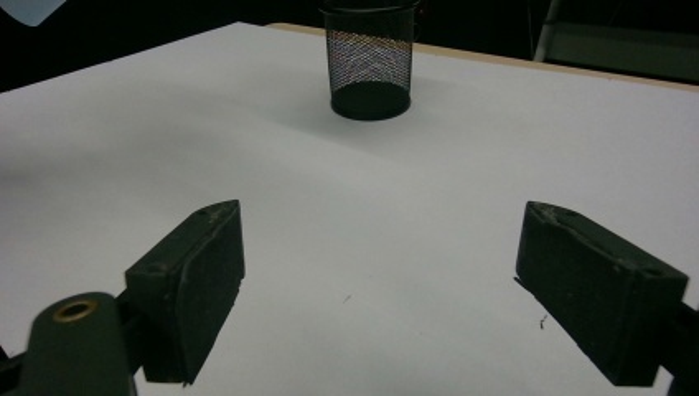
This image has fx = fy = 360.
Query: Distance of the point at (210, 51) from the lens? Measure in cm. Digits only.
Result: 52.9
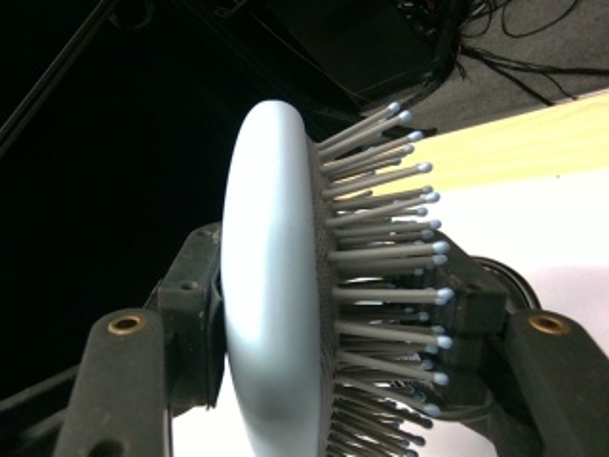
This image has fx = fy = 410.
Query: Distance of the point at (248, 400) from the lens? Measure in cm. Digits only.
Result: 7.5
